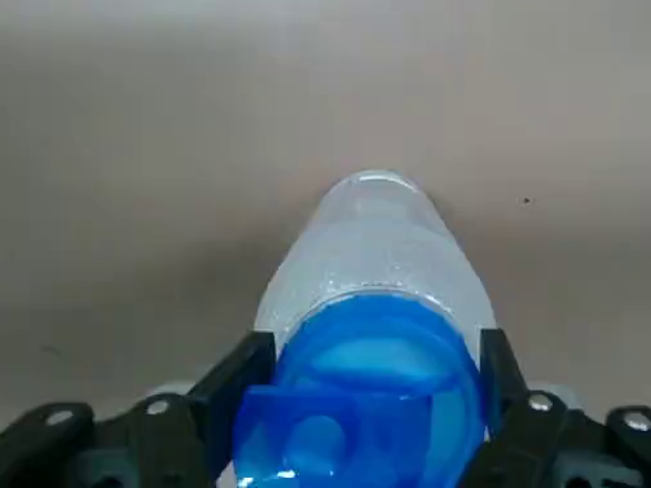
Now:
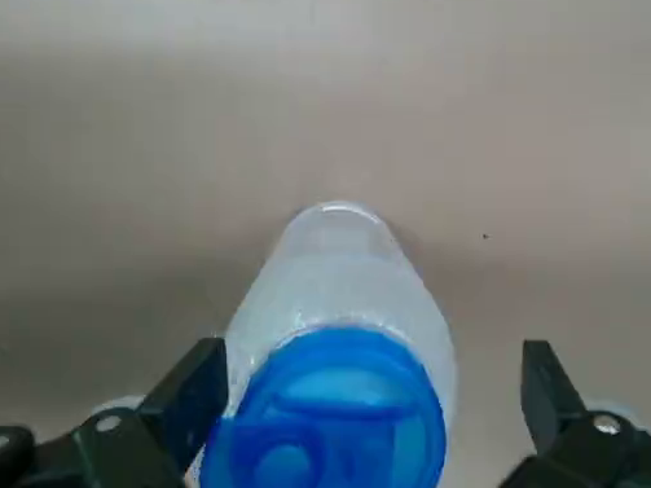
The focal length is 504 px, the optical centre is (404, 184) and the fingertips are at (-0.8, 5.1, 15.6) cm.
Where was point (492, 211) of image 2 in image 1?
[529, 176]
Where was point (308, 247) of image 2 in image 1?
[342, 214]
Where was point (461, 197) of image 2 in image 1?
[497, 163]
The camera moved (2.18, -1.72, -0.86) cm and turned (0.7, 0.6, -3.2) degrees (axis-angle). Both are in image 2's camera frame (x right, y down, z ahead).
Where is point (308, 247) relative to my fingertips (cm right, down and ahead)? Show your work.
Same point in image 1: (342, 214)
Lens distortion: small
With the camera's turn undone = (342, 214) rotated by (-0.7, -0.6, 3.2) degrees = (335, 217)
Shift in y = 217 - 247 = -30 px
Pixels from centre = 217 - 184 = 33 px
Depth = (focal length * move down - pixels from centre * move ahead) / shift = (504 * (-1.72) - 33 * (-0.86)) / (-30) = (-866.88 - (-28.38)) / (-30) = -838.5 / (-30) = 27.9 cm
Right of the camera = (x - centre x) * depth / focal length = (308 - 404) * 27.9 / 504 = -5.3 cm
Down from the camera = (y - centre y) * depth / focal length = (247 - 184) * 27.9 / 504 = 3.5 cm
From the fingertips = (right, down, depth) - fingertips = (-5.3, 3.5, 27.9) - (-0.8, 5.1, 15.6) = (-4.5, -1.6, 12.3) cm
If I closed now, would that point be between the fingertips? no
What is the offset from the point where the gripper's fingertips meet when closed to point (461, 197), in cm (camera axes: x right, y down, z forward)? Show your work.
Same point in image 1: (497, 163)
Lens distortion: small
With the camera's turn undone = (497, 163) rotated by (-0.7, -0.6, 3.2) degrees = (492, 174)
Shift in x = 492 - 461 = 31 px
Pixels from centre = 492 - 404 = 88 px
Depth = (focal length * move right - pixels from centre * move ahead) / shift = (504 * 2.18 - 88 * (-0.86)) / 31 = (1098.72 - (-75.68)) / 31 = 1174.4 / 31 = 37.9 cm
Right of the camera = (x - centre x) * depth / focal length = (461 - 404) * 37.9 / 504 = 4.3 cm
Down from the camera = (y - centre y) * depth / focal length = (197 - 184) * 37.9 / 504 = 1.0 cm
From the fingertips = (right, down, depth) - fingertips = (4.3, 1.0, 37.9) - (-0.8, 5.1, 15.6) = (5.1, -4.1, 22.3) cm
If I closed now, would that point be between the fingertips? no
